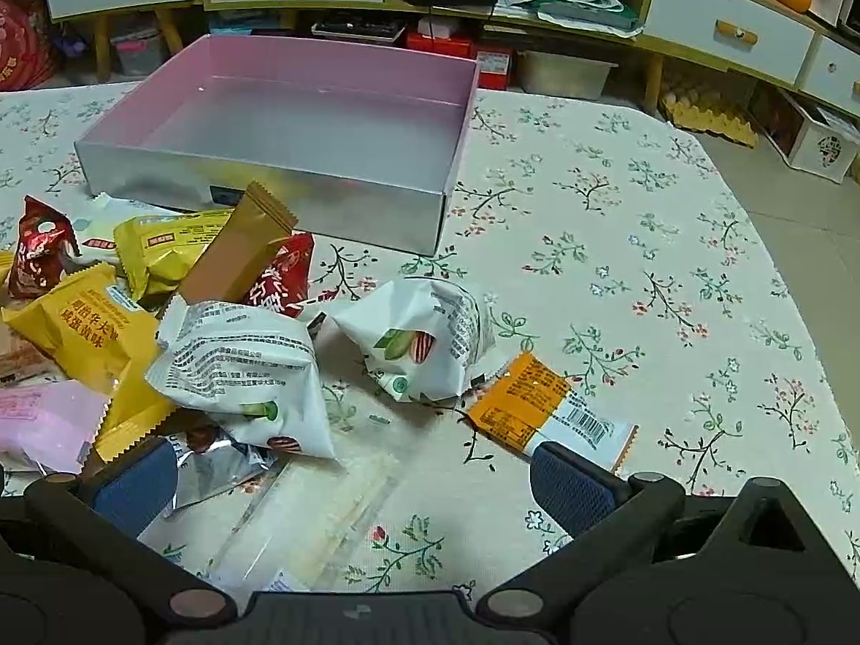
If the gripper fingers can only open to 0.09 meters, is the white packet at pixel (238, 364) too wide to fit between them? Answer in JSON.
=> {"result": false}
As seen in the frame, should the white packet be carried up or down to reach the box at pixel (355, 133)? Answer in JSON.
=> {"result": "up"}
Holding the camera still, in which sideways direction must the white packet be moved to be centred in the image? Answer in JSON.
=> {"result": "right"}
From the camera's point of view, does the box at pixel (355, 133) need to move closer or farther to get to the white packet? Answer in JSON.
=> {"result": "closer"}
